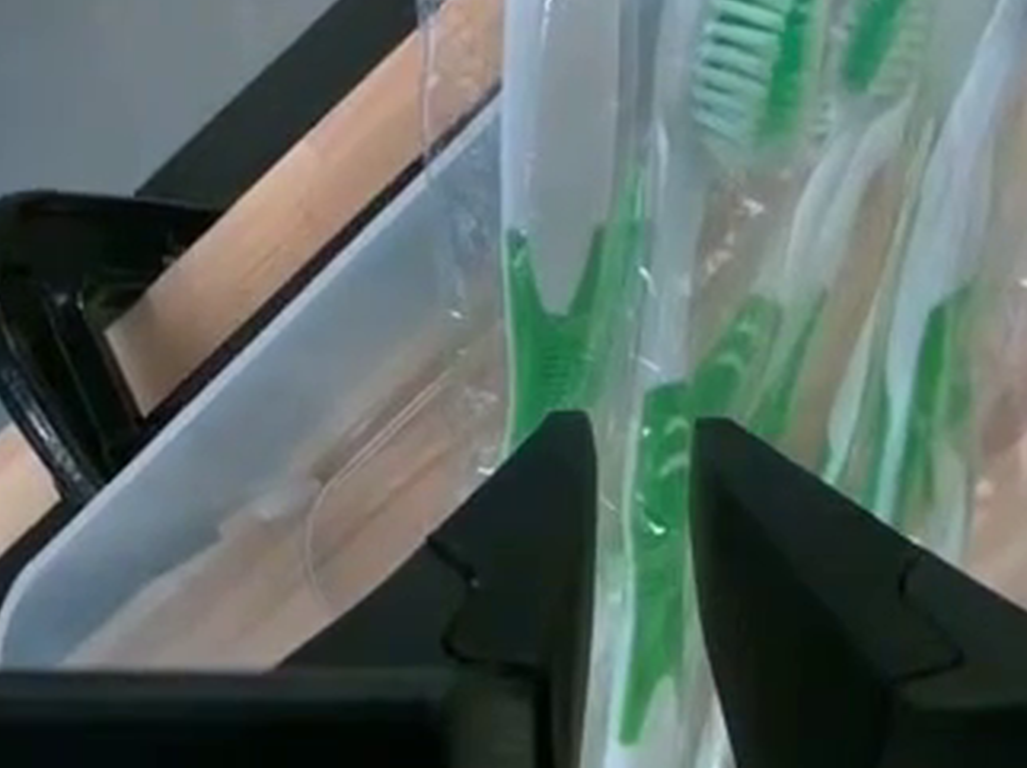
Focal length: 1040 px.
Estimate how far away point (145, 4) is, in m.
1.15
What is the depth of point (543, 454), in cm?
9.6
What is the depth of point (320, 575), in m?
0.21
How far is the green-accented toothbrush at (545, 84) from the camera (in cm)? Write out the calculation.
Actual span ~ 1.3 cm
Edge pixels: (505, 84), (617, 84)
Apparent span = 617 - 505 = 112 px
Distance = focal length * actual span / apparent span = 1040 * 1.3 / 112 = 12.1 cm
